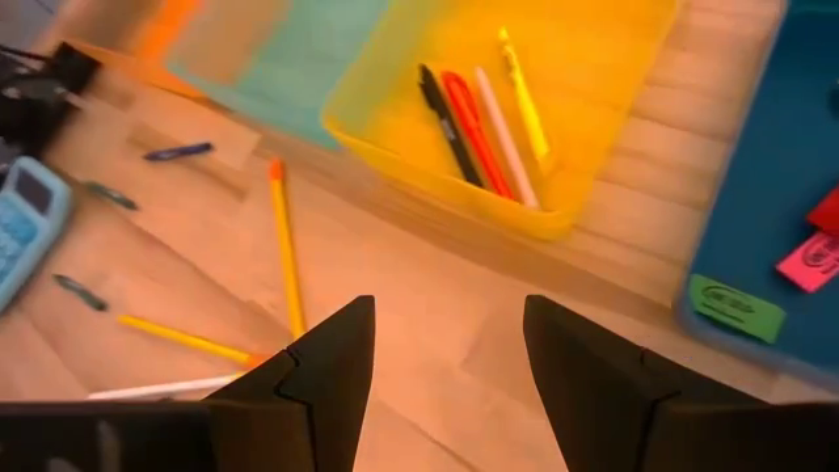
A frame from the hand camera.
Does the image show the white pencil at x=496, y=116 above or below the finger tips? Above
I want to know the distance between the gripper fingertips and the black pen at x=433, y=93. Approx. 27.1 centimeters
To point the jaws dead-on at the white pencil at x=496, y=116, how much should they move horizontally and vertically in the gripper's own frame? Right 4.9 centimeters, up 2.9 centimeters
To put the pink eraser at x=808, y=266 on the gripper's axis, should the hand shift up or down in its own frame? Down
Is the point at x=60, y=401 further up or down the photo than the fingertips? Down
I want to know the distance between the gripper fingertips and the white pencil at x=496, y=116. Approx. 24.2 centimeters
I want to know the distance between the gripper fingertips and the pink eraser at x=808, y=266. Approx. 23.4 centimeters
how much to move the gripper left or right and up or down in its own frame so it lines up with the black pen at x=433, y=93 Right 0.3 centimeters, up 4.3 centimeters
